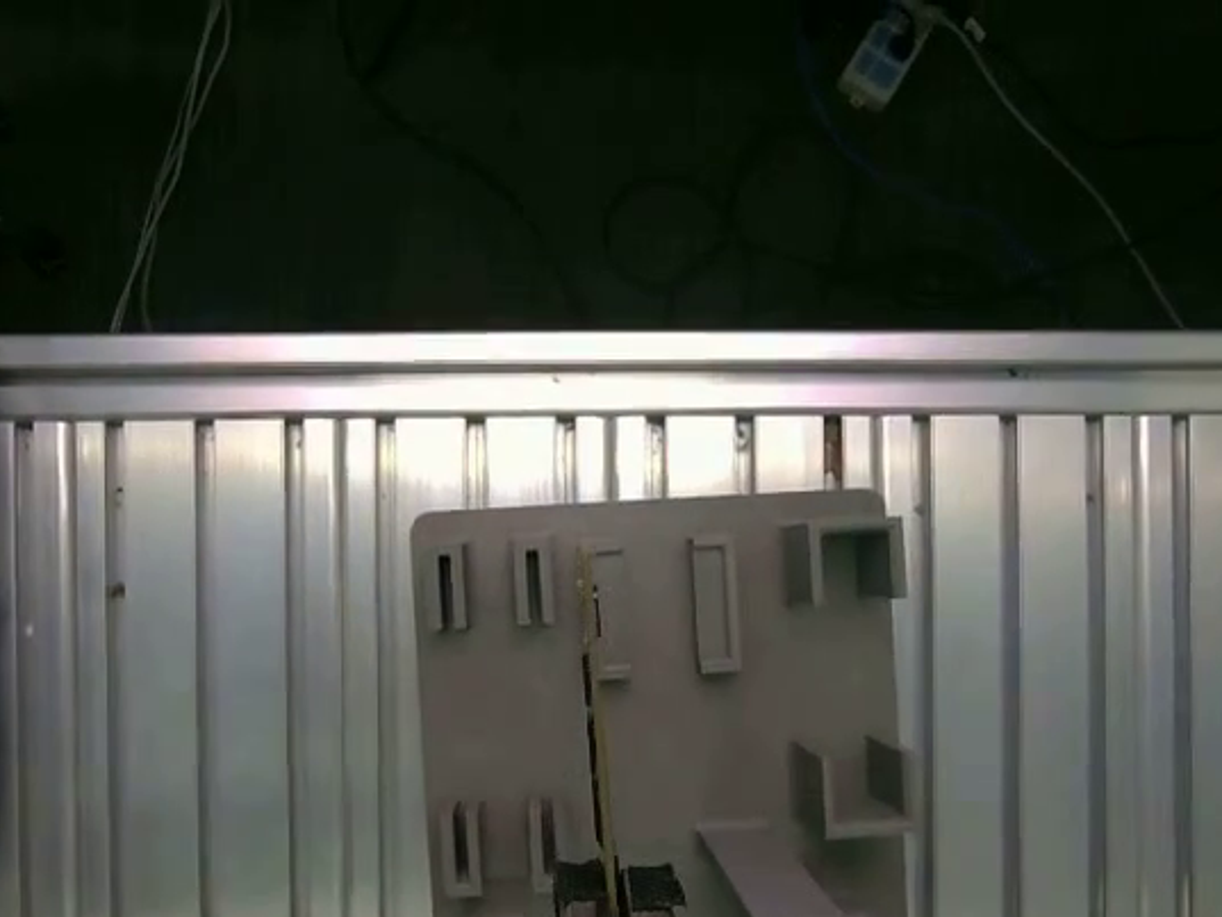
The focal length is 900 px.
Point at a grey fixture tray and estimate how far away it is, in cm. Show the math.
Location: (758, 767)
Opposite edges: (425, 759), (896, 734)
Apparent size = √((896 - 425)² + (759 - 734)²) = 472 px
True size ≈ 20.5 cm
Depth = focal length × true size / apparent size = 900 × 20.5 / 472 = 39.1 cm
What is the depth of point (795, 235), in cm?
123.4
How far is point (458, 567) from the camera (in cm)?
37.4
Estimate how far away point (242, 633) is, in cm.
39.7
